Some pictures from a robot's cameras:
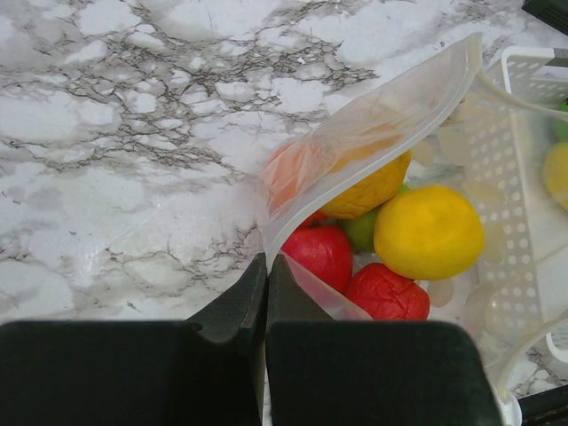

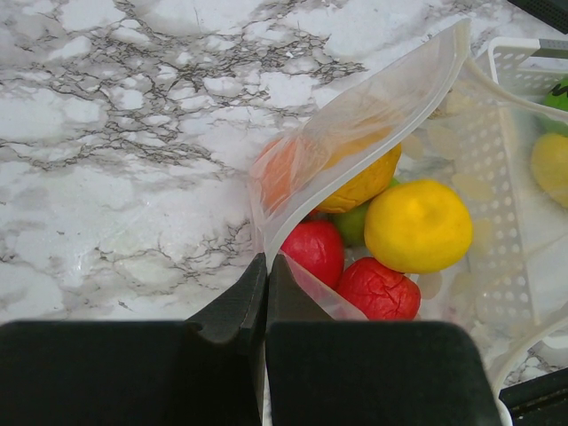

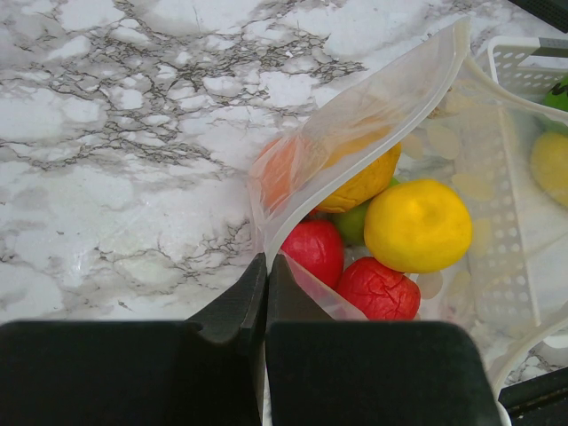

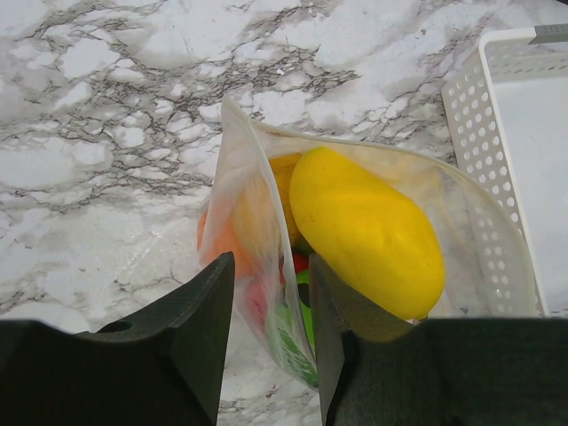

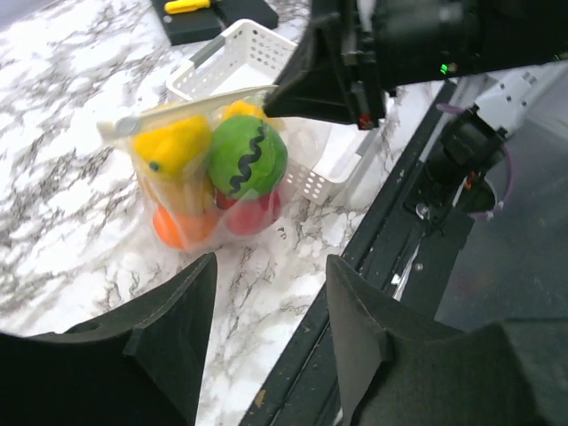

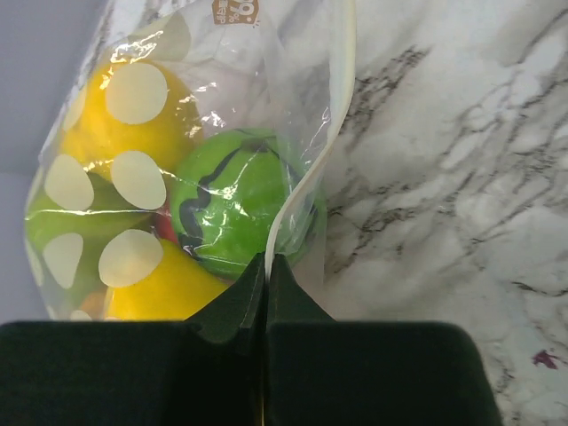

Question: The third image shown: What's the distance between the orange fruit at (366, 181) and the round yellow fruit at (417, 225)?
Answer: 0.047 meters.

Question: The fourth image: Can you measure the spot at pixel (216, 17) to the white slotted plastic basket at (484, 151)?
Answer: 0.321 meters.

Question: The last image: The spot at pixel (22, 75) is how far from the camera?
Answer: 0.469 meters.

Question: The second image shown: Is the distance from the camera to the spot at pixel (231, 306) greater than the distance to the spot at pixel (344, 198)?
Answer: Nope.

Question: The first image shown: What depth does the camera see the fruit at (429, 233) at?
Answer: 0.233 meters.

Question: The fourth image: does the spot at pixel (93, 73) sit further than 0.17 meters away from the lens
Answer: Yep.

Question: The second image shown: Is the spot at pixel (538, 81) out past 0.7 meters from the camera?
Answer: Nope.

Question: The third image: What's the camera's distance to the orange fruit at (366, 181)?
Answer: 0.248 meters.

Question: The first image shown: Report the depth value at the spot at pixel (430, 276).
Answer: 0.245 meters.

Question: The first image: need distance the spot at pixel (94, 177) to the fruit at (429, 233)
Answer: 0.291 meters.

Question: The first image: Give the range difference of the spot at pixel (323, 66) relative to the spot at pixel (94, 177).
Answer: 0.067 meters.

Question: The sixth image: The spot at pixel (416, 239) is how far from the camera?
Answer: 0.201 meters.

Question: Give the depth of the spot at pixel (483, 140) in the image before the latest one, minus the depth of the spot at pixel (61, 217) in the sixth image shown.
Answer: 0.297 meters.

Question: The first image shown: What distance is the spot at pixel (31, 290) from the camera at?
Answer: 0.295 meters.

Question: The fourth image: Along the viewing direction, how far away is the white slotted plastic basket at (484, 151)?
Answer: 0.343 meters.

